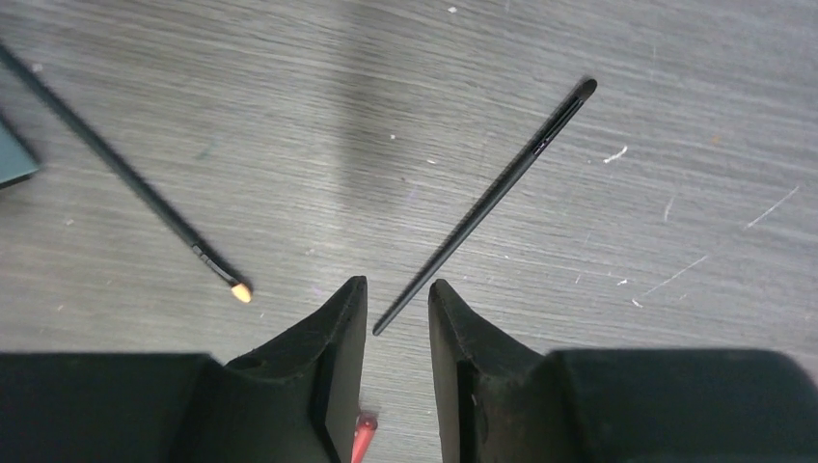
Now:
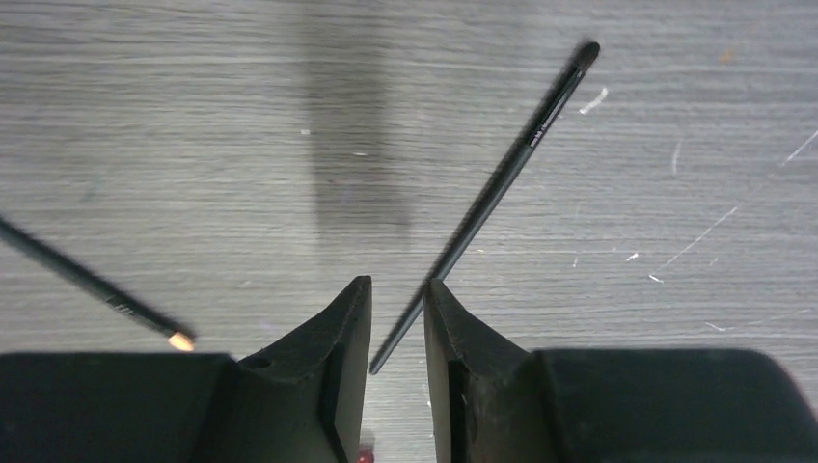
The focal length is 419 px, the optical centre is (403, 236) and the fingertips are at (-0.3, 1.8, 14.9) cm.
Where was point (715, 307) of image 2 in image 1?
[678, 335]
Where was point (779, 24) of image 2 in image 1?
[756, 124]
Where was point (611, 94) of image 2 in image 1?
[628, 151]
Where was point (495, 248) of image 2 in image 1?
[517, 256]
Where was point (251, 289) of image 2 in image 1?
[313, 257]
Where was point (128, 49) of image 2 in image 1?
[271, 47]
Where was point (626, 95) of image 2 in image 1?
[640, 155]
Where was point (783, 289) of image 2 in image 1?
[731, 329]
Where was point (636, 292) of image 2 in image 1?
[619, 312]
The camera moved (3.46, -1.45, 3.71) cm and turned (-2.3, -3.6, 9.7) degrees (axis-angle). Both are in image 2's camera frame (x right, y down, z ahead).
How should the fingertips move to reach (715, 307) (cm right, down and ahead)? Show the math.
In image 1: (678, 335)
Lens distortion: small
With the camera's turn undone = (678, 335) rotated by (2.3, 3.6, -9.7) degrees = (727, 270)
Parallax in y = 270 - 307 = -37 px
Pixels from centre = 270 - 236 = 34 px
Depth = (focal length * move down - pixels from centre * move ahead) / parallax = (419 * (-1.45) - 34 * 3.71) / (-37) = (-607.55 - 126.14) / (-37) = -733.69 / (-37) = 19.8 cm
Right of the camera ≈ 14.9 cm
Down from the camera ≈ 3.4 cm
Offset = (right, down, depth) - fingertips = (14.9, 3.4, 19.8) - (-0.3, 1.8, 14.9) = (15.2, 1.6, 4.9) cm
Between the fingers? no
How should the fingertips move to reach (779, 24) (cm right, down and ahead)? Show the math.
In image 1: (756, 124)
Lens distortion: small
With the camera's turn undone = (756, 124) rotated by (2.3, 3.6, -9.7) degrees = (782, 34)
Parallax in y = 34 - 24 = 10 px
Pixels from centre = 34 - 236 = -202 px
Depth = (focal length * move down - pixels from centre * move ahead) / parallax = (419 * (-1.45) - (-202) * 3.71) / 10 = (-607.55 - (-749.42)) / 10 = 141.87 / 10 = 14.2 cm
Right of the camera ≈ 12.9 cm
Down from the camera ≈ -7.3 cm
Offset = (right, down, depth) - fingertips = (12.9, -7.3, 14.2) - (-0.3, 1.8, 14.9) = (13.2, -9.1, -0.7) cm
Between the fingers? no
